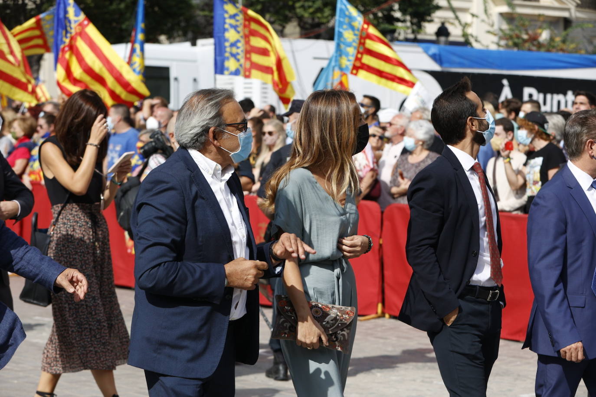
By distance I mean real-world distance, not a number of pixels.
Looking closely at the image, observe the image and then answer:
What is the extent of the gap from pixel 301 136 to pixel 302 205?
1.07ft

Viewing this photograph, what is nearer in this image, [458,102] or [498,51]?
[458,102]

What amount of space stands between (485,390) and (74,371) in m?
2.76

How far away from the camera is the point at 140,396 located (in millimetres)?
5957

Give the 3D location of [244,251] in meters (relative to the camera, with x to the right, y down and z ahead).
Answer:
(-0.23, 0.22, 3.53)

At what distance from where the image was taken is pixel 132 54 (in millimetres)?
12570

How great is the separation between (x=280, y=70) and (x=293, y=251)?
8476mm

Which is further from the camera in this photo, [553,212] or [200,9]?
[200,9]

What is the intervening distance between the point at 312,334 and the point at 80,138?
2.56 m

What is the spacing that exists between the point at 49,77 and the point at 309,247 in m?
28.4

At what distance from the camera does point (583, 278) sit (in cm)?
388

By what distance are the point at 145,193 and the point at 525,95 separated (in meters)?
13.7

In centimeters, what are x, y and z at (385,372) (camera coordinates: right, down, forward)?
(70, 140, 669)

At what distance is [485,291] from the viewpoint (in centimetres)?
396

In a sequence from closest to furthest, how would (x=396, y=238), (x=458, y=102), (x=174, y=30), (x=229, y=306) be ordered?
(x=229, y=306) → (x=458, y=102) → (x=396, y=238) → (x=174, y=30)

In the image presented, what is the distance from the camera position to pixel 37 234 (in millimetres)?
5578

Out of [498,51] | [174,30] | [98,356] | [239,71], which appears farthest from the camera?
[174,30]

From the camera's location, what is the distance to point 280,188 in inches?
149

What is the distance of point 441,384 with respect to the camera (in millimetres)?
6352

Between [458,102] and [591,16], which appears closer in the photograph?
[458,102]

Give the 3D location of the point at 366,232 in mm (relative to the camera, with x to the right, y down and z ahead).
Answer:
(716, 355, 8672)

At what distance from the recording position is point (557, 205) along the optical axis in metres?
3.90

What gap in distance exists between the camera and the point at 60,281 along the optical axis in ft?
11.6
